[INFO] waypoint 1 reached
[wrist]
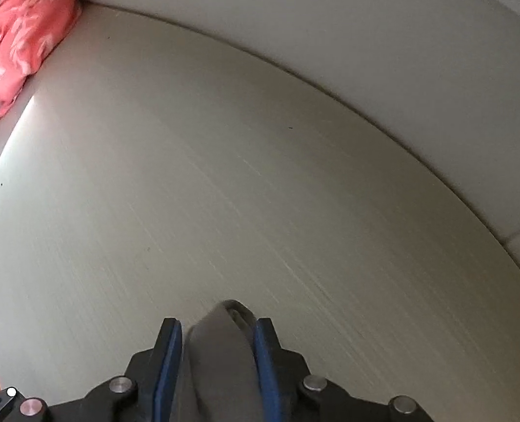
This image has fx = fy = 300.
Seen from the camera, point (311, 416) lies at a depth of 0.066 m.
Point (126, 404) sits 0.062 m from the camera.
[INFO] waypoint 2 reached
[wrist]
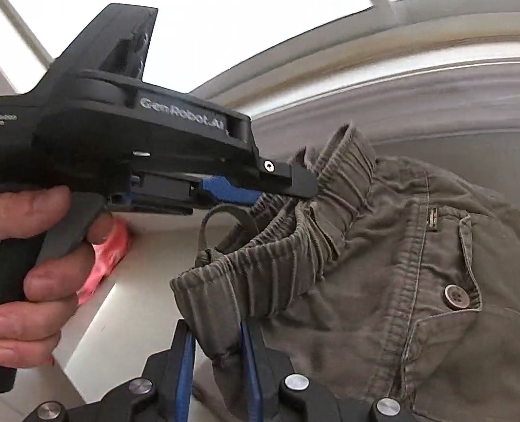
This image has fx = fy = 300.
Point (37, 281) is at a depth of 0.087 m.
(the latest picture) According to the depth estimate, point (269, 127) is 0.368 m from the camera.
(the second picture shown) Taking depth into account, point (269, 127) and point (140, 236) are 0.653 m apart.
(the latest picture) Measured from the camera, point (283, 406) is 0.066 m away.
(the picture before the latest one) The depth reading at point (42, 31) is 0.449 m.
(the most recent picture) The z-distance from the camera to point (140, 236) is 0.870 m.
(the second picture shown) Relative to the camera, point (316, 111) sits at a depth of 0.328 m.
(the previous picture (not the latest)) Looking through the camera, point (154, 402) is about 0.065 m away.
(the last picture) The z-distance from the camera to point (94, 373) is 0.496 m.
